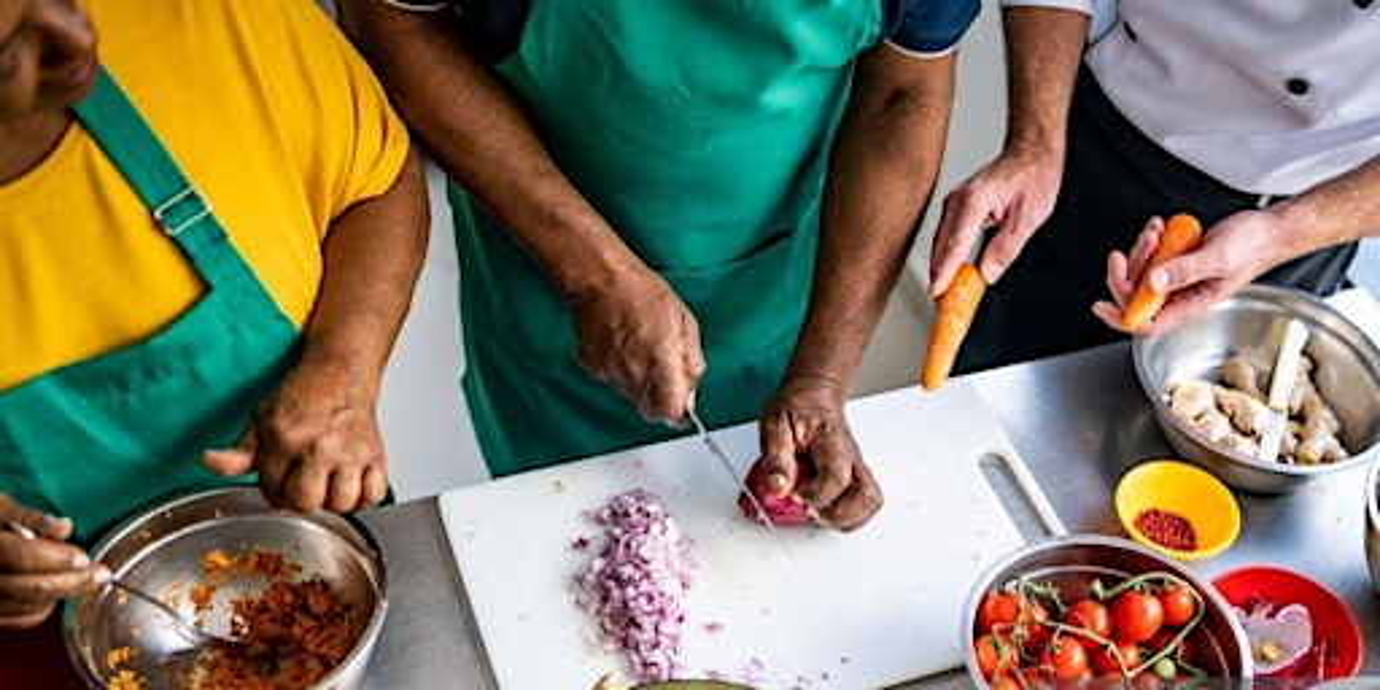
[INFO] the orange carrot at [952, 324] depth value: 180cm
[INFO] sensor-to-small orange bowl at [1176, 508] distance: 177cm
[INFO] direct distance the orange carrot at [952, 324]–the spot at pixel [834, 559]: 22cm
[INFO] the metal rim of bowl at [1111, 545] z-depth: 167cm
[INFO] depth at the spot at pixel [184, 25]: 155cm
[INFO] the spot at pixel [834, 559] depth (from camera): 171cm
